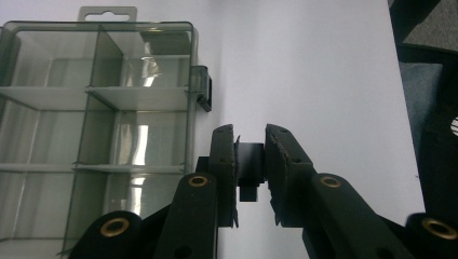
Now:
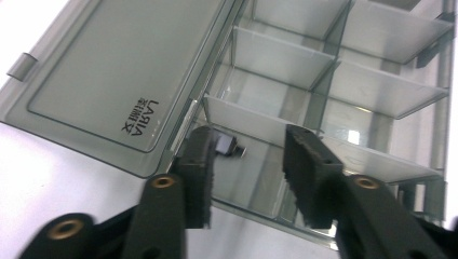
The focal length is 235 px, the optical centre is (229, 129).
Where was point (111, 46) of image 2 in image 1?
out of view
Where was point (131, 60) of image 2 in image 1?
out of view
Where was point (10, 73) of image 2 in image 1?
out of view
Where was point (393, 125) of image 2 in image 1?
hidden
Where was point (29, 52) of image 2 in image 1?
out of view
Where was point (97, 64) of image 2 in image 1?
out of view
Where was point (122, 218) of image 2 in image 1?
on the gripper
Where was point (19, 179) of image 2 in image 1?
out of view
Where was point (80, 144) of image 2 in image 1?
out of view
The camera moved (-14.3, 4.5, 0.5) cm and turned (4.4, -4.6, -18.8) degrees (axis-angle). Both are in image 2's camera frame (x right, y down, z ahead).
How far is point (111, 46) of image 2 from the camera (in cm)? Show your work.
Match in image 1: out of view, so can't triangulate
Depth by eye ≈ 18.2 cm
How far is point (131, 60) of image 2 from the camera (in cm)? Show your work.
Match in image 1: out of view, so can't triangulate
Depth by eye ≈ 17.8 cm
